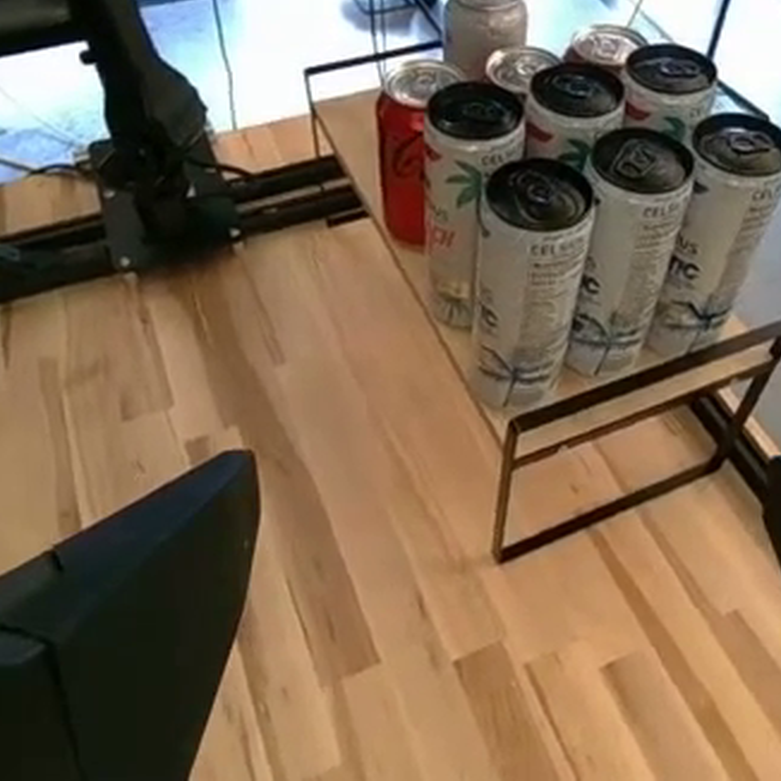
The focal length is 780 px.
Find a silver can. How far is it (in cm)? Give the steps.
Location: (482, 13)
Edges: (444, 26), (525, 26)
Span in pixels = 525 − 444 = 81 px
True span ≈ 6.4 cm
Depth = focal length × true span / span in pixels = 780 × 6.4 / 81 = 61.6 cm
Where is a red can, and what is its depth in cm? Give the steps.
Location: (398, 120)
Edges: (387, 226), (427, 60)
Span in pixels = √((427 − 387)² + (226 − 60)²) = 171 px
True span ≈ 12.1 cm
Depth = focal length × true span / span in pixels = 780 × 12.1 / 171 = 55.2 cm
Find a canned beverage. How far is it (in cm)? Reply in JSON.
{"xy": [743, 147], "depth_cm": 41.7}
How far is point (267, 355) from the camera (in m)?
0.702
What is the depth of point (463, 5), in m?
0.599
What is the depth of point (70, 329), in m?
0.714
